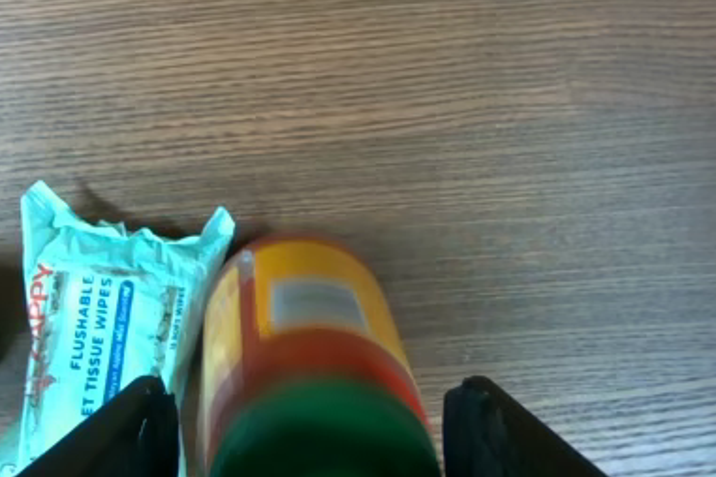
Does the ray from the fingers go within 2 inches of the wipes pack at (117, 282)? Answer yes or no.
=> No.
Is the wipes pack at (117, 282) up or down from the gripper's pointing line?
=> Down.
